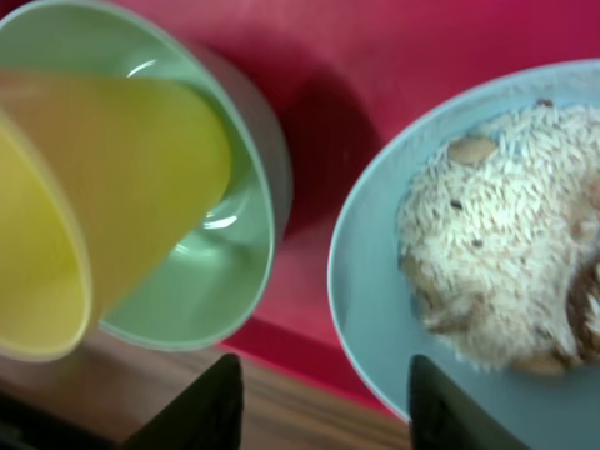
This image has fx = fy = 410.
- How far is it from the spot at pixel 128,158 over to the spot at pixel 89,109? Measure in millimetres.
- It's about 15 millimetres.
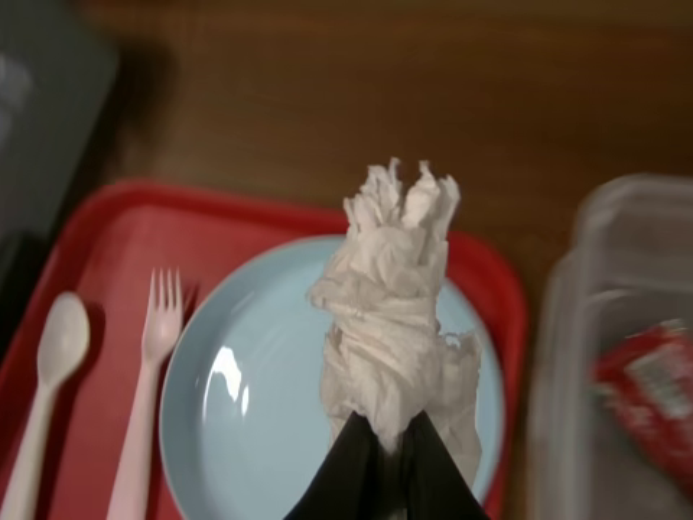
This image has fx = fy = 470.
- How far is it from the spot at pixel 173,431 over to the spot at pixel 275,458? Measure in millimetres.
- It's about 58 millimetres.
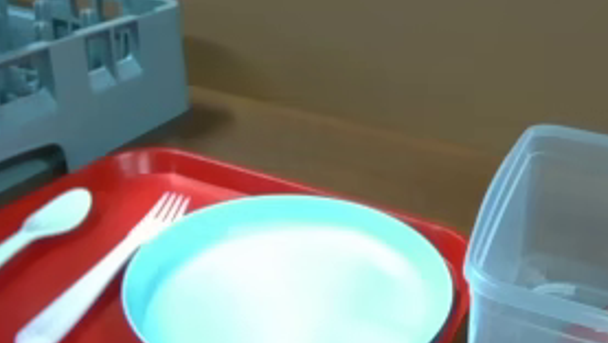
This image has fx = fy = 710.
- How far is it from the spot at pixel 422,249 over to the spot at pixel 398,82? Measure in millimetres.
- It's about 232 millimetres.
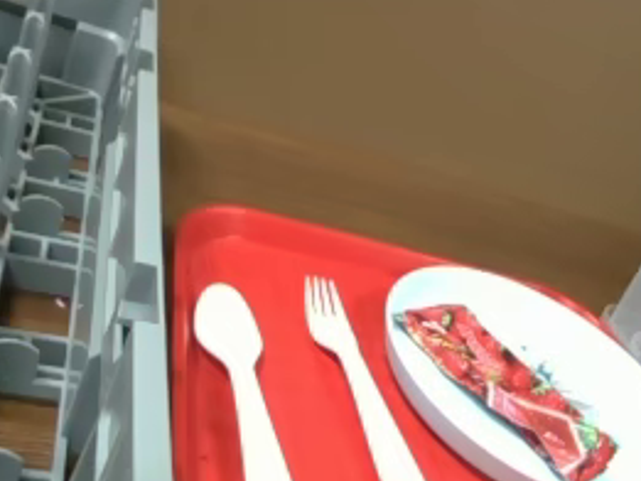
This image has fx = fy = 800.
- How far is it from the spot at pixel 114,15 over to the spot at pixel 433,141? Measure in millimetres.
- It's about 285 millimetres.
